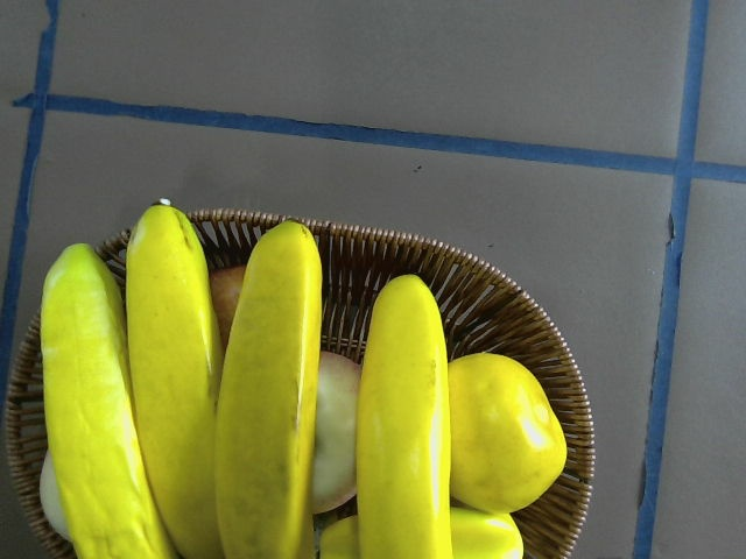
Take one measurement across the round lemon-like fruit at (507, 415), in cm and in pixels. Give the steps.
True size ~ 7.2 cm
Opposite edges: (506, 357), (509, 512)
Apparent size = sqrt((509 - 506)**2 + (512 - 357)**2) = 155 px
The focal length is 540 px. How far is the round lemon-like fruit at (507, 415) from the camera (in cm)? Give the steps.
Depth = focal length * true size / apparent size = 540 * 7.2 / 155 = 25.1 cm
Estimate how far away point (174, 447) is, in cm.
22.8
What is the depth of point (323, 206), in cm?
33.1
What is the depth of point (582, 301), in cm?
32.5
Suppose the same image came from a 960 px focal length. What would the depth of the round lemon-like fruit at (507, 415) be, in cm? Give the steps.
Depth = focal length * true size / apparent size = 960 * 7.2 / 155 = 44.6 cm
